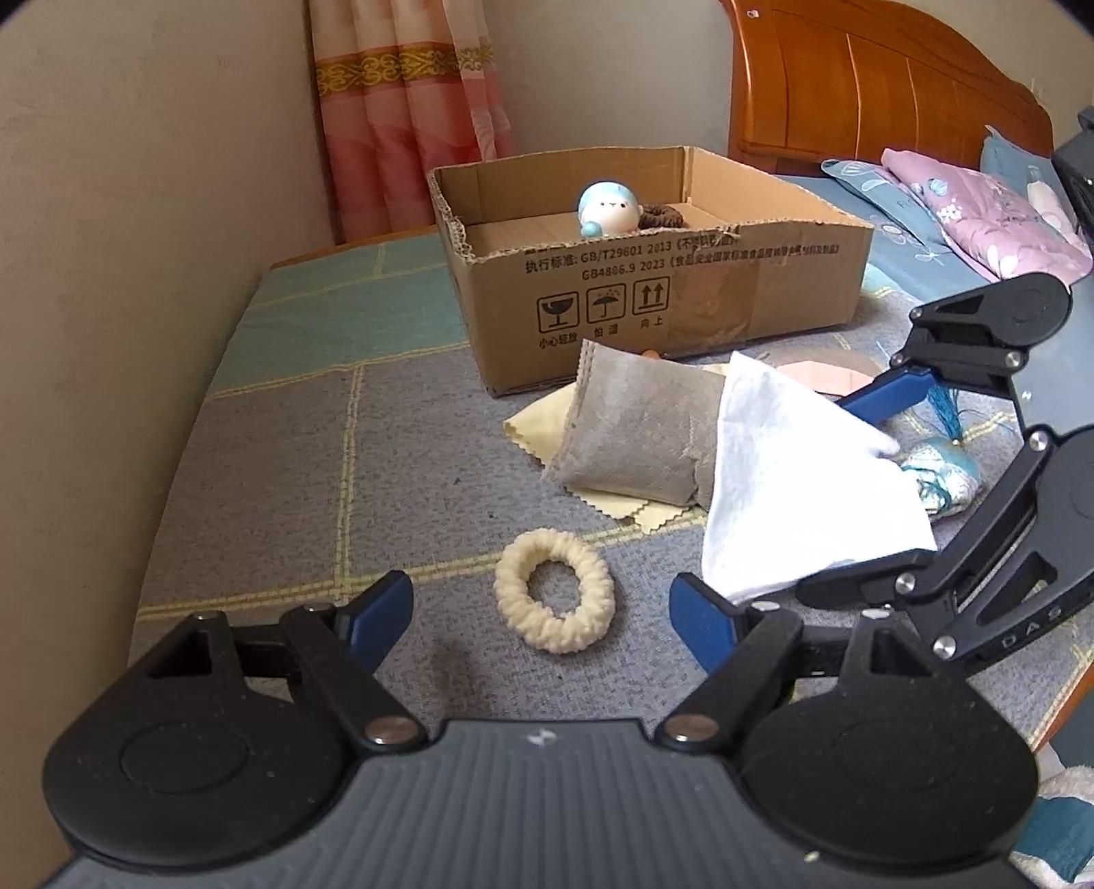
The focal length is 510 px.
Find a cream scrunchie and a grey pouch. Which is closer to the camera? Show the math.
Cream scrunchie: at (561, 636), depth ≈ 15.6 cm
Grey pouch: at (636, 431), depth ≈ 19.7 cm
Comparison: 15.6 < 19.7
Answer: cream scrunchie
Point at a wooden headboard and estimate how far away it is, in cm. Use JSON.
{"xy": [855, 89], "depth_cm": 86.9}
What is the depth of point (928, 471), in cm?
17.2
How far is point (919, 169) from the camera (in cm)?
74.2
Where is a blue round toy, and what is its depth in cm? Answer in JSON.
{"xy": [608, 208], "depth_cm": 32.6}
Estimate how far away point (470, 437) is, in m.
0.237
